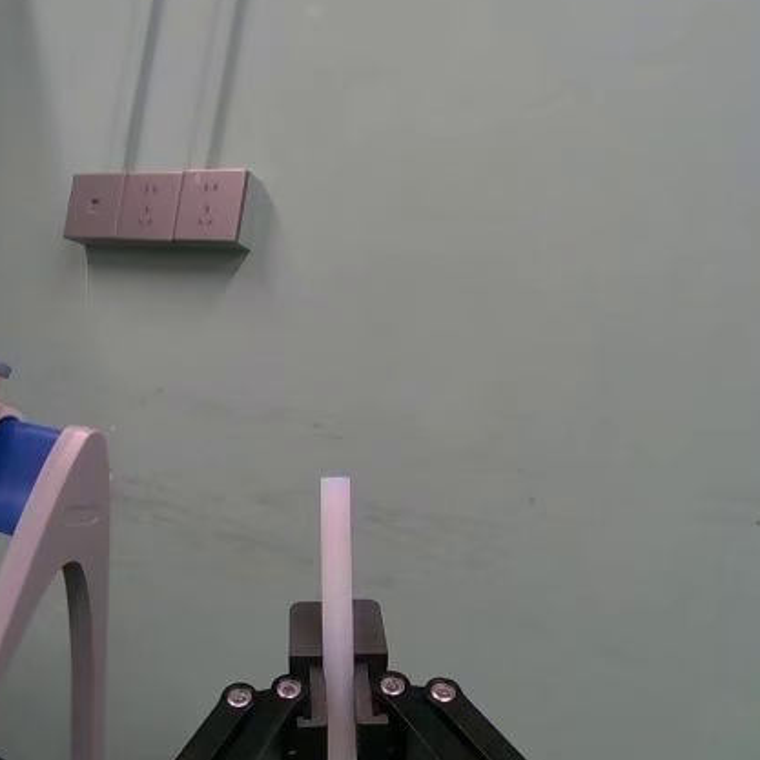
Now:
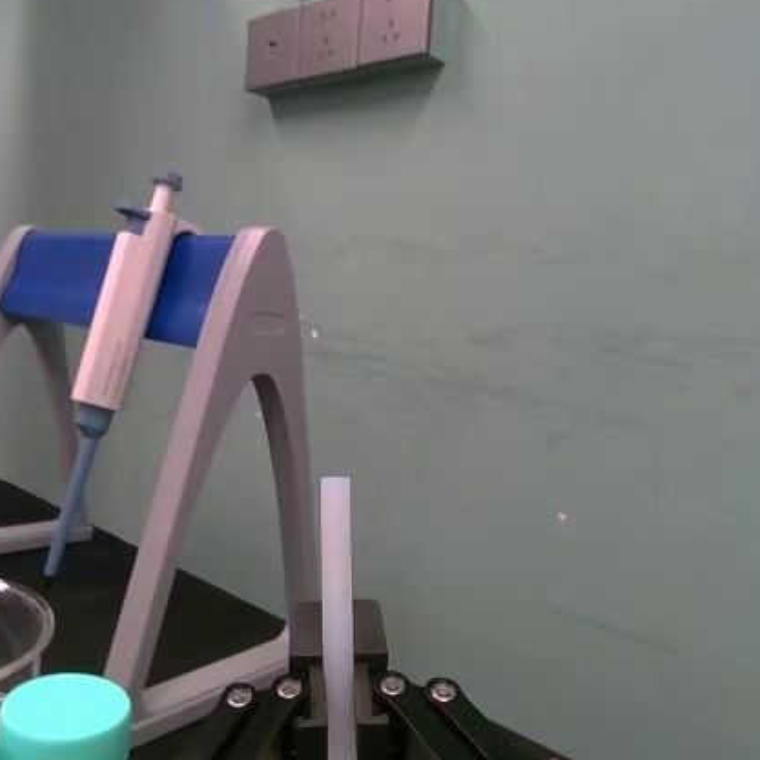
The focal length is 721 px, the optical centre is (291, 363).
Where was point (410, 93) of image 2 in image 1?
[218, 270]
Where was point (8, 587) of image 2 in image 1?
out of view
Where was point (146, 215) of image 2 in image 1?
out of view
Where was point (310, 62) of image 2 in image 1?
[130, 227]
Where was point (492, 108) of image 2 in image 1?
[288, 297]
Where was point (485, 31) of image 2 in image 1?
[286, 232]
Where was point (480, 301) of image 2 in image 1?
[267, 464]
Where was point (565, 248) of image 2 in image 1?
[341, 427]
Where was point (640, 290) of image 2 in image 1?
[398, 470]
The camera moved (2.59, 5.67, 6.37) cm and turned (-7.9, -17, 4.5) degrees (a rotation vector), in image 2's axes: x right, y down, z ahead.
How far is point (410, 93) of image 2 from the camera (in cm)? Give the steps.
Same point in image 1: (218, 270)
Lens distortion: small
With the camera's turn undone = (218, 270) rotated by (7.9, 17, -4.5) degrees = (424, 162)
Shift in y = 162 - 93 = 69 px
Pixels from centre = 162 - 363 = -201 px
Depth = (focal length * move down - pixels from centre * move ahead) / shift = (721 * 5.67 - (-201) * 6.37) / 69 = (4088.07 - (-1280.37)) / 69 = 5368.44 / 69 = 77.8 cm
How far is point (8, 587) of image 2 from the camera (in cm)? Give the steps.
Same point in image 1: out of view, so can't triangulate
Depth ≈ 26.8 cm
